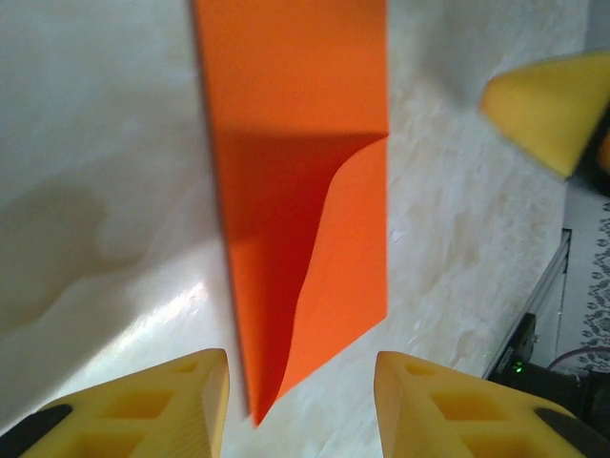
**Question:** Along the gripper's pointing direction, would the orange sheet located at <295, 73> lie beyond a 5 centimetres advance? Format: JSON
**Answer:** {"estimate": true}

